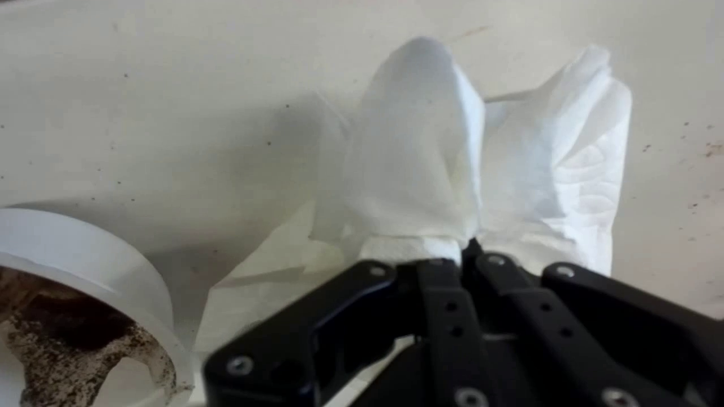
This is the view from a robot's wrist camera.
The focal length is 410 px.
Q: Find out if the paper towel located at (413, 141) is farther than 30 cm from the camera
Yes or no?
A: no
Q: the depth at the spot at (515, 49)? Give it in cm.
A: around 18.0 cm
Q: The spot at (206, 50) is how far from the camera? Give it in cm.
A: around 16.7 cm
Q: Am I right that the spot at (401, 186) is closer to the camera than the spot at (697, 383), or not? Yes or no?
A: no
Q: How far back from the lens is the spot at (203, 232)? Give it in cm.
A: around 21.7 cm
